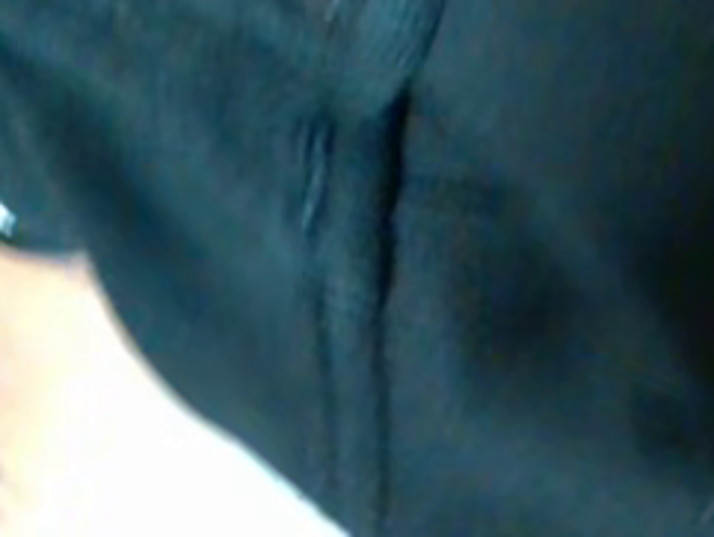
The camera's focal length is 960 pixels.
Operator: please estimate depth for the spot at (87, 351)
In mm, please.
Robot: 211 mm.
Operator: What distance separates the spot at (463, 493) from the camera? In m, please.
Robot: 0.139 m.
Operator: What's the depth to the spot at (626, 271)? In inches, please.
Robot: 4.6 in.
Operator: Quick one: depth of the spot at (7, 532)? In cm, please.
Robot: 24.1 cm.
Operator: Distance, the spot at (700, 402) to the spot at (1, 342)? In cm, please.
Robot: 16.5 cm.
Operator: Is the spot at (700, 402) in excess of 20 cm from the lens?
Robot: No.
